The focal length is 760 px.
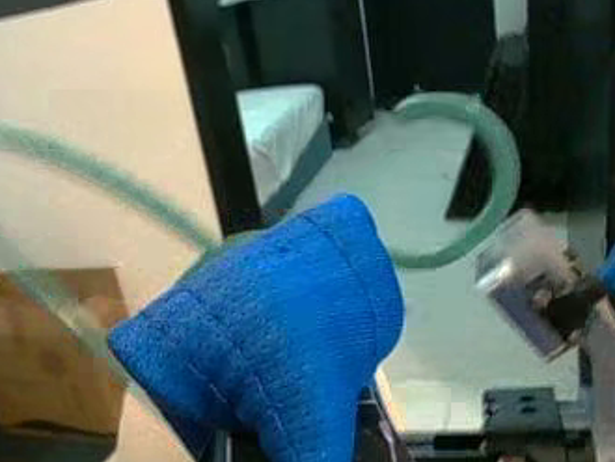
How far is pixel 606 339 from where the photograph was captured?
301 mm

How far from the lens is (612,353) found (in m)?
0.300

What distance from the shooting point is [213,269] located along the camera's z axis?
0.297 feet

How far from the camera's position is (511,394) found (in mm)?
344

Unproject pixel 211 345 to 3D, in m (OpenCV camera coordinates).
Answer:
(-0.011, 0.013, 0.083)

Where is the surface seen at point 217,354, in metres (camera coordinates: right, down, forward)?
(-0.010, 0.014, 0.082)

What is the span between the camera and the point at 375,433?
0.082 m

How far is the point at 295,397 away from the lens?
7.8 centimetres

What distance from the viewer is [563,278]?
0.310 meters

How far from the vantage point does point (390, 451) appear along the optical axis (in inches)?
3.12

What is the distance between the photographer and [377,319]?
0.309ft
